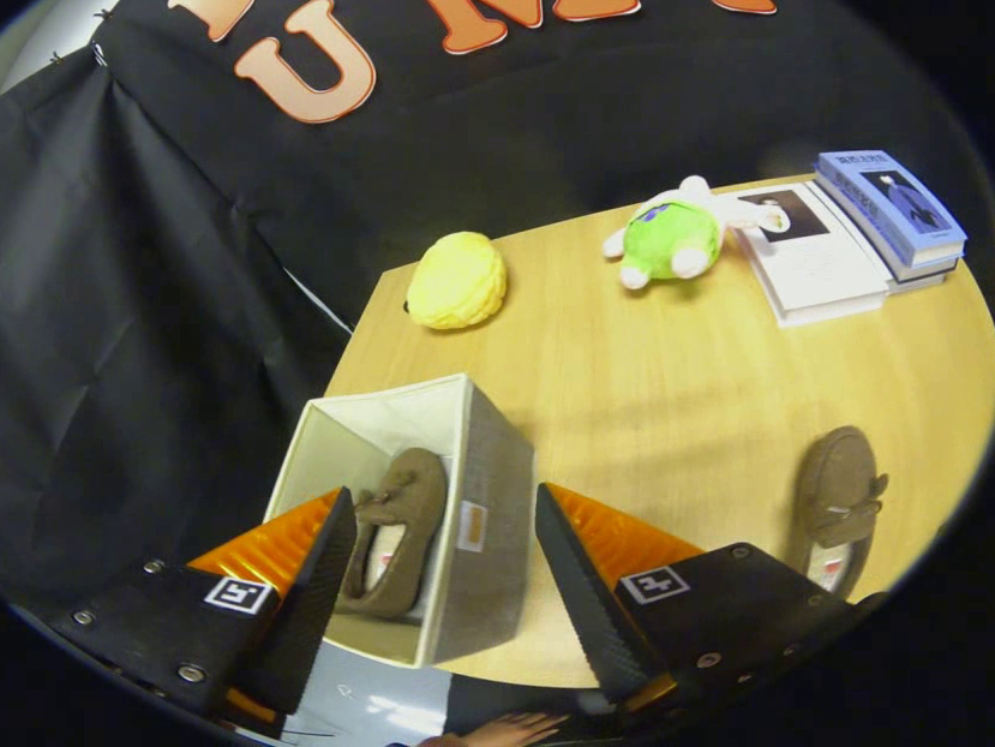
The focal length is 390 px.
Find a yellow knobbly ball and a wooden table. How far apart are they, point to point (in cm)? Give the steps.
Yellow knobbly ball: pixel (457, 281), depth ≈ 54.6 cm
Wooden table: pixel (682, 412), depth ≈ 34.2 cm
Gap across the image ≈ 28.4 cm
Depth gap = 54.6 - 34.2 = 20.4 cm
Total distance = sqrt(gap across the image^2 + depth gap^2) = sqrt(28.4^2 + 20.4^2) = 35.0 cm
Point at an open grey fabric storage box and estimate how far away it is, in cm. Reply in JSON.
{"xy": [490, 484], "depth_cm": 27.4}
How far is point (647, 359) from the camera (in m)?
0.409
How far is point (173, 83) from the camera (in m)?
0.633
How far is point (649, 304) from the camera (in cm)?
45.6
